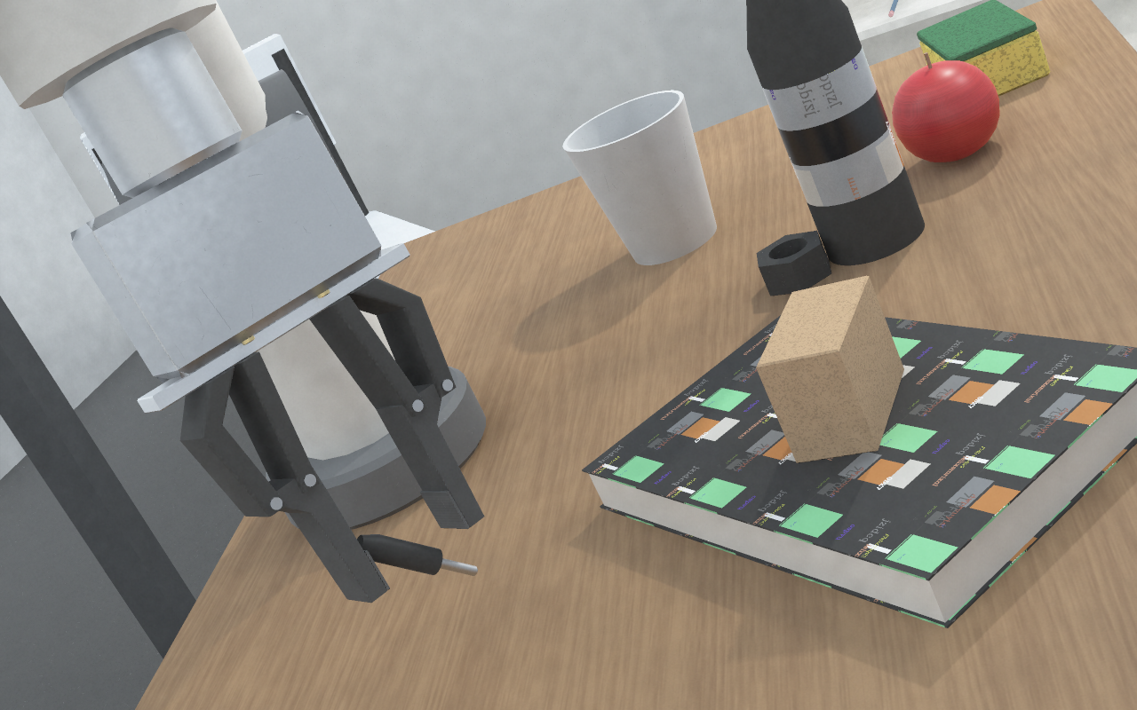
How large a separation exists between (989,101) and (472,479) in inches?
15.58

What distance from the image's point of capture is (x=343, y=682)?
687 mm

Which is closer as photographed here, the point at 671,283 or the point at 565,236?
the point at 671,283

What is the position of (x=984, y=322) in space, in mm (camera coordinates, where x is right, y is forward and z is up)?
(209, 731, 16)

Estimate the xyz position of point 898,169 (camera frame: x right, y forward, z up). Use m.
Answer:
(0.190, 0.840, 0.107)

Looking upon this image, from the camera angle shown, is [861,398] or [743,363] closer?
[861,398]

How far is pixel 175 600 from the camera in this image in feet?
7.89

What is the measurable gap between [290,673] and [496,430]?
208 millimetres

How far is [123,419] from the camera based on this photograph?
4000mm

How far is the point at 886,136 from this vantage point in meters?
0.83

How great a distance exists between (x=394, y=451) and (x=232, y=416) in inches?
115.32

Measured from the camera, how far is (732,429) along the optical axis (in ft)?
2.27

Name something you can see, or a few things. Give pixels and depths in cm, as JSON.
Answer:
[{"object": "box", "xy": [831, 370], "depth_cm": 60.8}, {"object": "cup", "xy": [647, 176], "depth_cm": 95.3}]

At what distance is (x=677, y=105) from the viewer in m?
0.95

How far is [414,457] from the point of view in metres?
0.56

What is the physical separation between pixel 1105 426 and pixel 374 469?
0.40 m

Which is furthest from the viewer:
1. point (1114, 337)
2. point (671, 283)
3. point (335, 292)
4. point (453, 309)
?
point (453, 309)

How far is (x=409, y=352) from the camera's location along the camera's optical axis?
22.08 inches
